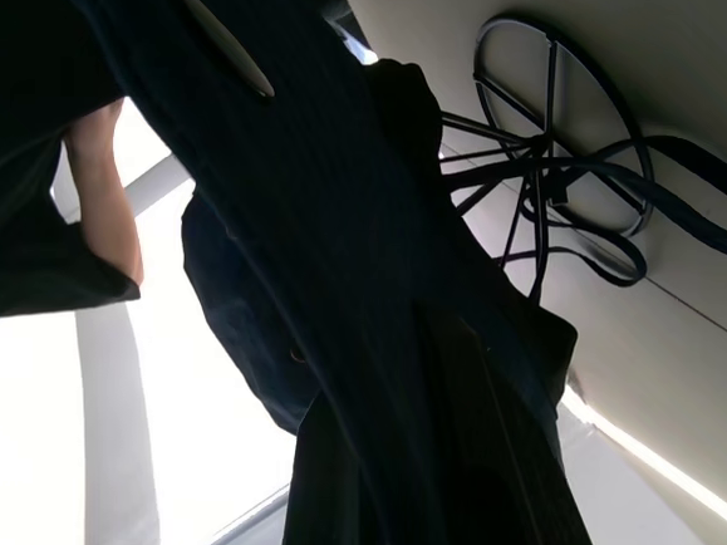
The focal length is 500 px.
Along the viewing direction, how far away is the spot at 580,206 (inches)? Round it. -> 12
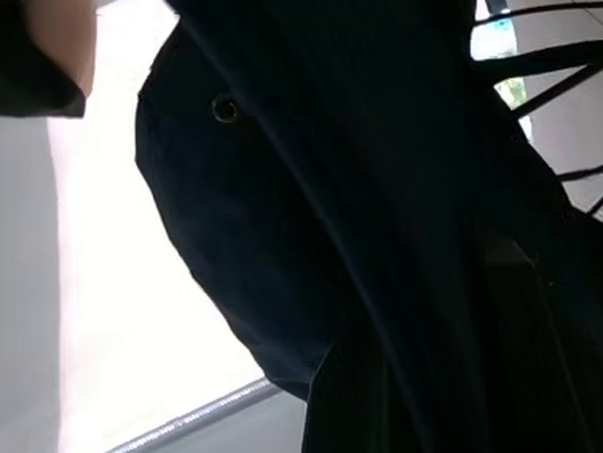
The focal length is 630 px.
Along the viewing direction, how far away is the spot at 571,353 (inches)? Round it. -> 3
